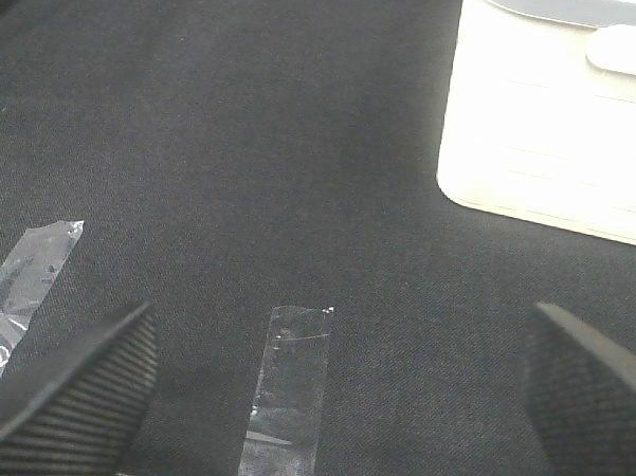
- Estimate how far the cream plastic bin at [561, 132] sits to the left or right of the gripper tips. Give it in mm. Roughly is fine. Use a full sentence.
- The lateral move that lines the hand up with the cream plastic bin at [561, 132] is 135 mm right.
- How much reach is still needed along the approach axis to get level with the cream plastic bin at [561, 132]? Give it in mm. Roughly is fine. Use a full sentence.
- Moving straight along its axis, the tool tip reaches the level of the cream plastic bin at [561, 132] after 205 mm.
